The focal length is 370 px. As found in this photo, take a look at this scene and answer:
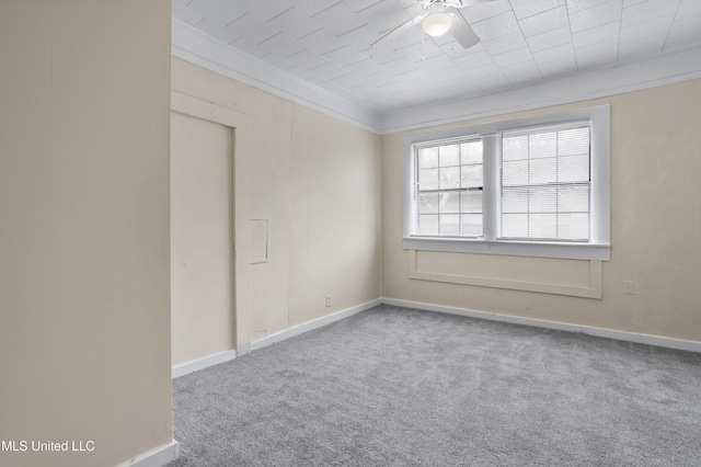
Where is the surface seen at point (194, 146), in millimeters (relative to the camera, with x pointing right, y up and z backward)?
(-1249, 697, -2924)

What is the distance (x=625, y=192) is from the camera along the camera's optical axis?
11.8 feet

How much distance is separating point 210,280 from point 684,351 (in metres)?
4.25

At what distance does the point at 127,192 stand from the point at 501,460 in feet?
7.13

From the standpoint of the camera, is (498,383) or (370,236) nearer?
(498,383)

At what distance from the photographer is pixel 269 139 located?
3.55 meters

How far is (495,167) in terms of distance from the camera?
4.31m

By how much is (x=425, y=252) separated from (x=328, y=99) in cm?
230

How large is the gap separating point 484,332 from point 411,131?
107 inches

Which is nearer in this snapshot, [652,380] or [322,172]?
[652,380]

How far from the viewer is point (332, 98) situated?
4301 mm

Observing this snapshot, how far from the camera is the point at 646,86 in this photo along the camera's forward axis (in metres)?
3.46

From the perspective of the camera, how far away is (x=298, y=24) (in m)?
2.79

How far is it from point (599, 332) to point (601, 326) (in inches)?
2.8

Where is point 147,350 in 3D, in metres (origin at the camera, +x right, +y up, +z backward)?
(-0.95, -0.55, -1.71)

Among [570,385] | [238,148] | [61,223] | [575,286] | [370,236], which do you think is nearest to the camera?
[61,223]

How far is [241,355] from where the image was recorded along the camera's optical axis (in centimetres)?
323

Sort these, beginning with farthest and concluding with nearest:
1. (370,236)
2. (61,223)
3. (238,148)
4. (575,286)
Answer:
1. (370,236)
2. (575,286)
3. (238,148)
4. (61,223)

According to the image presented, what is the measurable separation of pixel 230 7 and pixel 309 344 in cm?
287

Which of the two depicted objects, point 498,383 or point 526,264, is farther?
point 526,264

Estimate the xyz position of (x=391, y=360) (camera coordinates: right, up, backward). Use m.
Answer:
(0.35, -1.08, -3.13)

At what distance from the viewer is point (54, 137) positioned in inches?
56.9

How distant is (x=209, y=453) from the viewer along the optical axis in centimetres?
186
